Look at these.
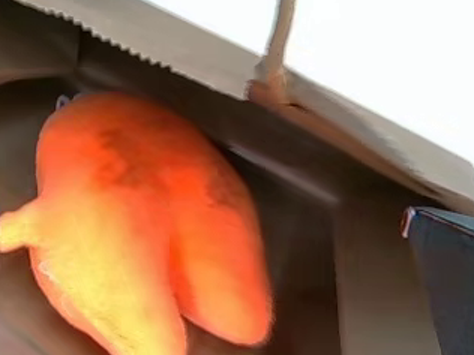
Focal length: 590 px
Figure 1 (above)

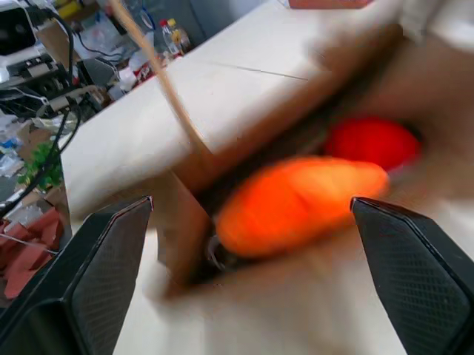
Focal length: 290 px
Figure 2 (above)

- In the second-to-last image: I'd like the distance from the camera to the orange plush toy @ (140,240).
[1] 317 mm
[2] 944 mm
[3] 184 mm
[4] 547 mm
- [3]
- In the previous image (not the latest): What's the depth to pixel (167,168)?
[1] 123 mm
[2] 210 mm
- [2]
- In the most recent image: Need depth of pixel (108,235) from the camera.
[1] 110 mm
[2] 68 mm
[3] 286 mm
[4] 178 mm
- [2]
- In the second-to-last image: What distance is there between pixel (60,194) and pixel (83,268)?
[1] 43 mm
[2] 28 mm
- [2]
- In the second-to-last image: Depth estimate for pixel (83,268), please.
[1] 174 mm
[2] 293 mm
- [1]
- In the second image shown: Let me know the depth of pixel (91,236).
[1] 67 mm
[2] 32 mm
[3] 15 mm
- [1]
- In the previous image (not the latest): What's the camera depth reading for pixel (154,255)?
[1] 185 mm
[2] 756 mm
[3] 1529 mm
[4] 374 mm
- [1]
